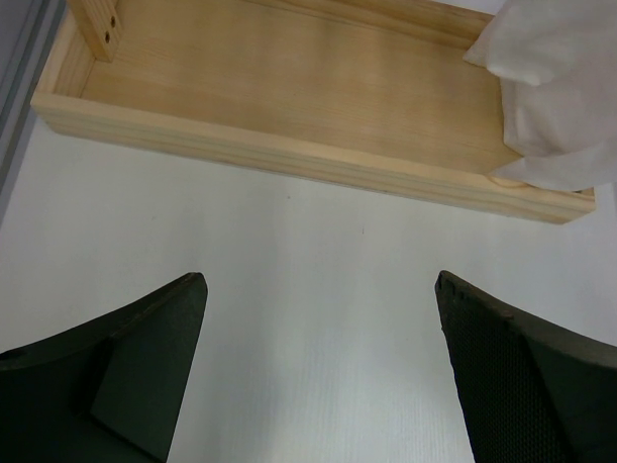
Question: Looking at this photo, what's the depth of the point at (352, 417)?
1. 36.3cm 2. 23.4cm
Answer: 1. 36.3cm

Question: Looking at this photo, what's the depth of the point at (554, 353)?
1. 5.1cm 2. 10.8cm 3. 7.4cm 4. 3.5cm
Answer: 3. 7.4cm

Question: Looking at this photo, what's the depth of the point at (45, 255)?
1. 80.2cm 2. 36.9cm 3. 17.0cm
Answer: 2. 36.9cm

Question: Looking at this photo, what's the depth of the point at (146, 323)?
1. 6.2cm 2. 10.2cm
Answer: 2. 10.2cm

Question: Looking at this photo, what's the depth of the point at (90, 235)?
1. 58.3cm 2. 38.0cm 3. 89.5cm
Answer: 2. 38.0cm

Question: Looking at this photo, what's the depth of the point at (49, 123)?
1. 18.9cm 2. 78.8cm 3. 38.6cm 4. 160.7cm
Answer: 3. 38.6cm

